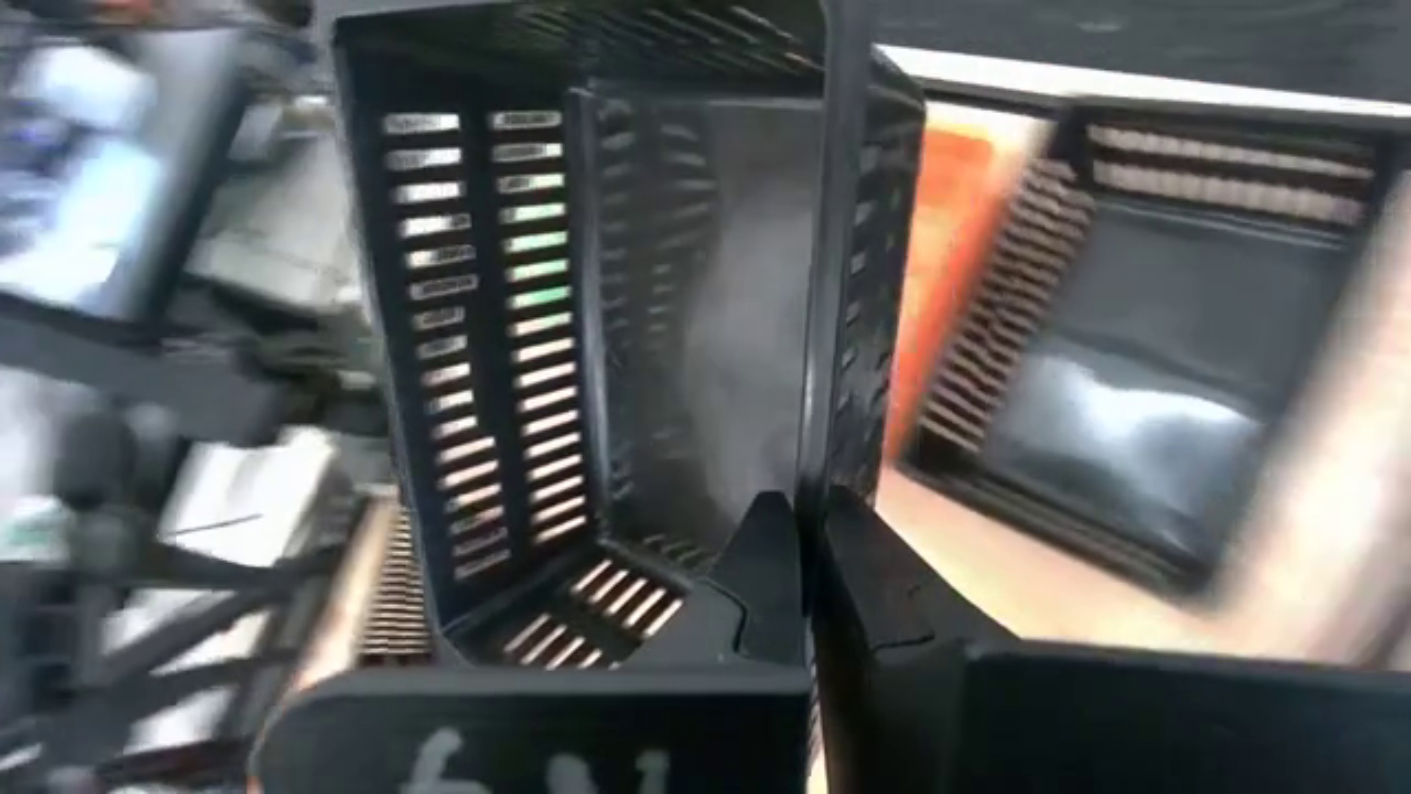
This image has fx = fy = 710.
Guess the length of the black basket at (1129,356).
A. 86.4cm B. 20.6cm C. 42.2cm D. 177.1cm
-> B
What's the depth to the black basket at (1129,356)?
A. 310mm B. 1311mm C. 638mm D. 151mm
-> A
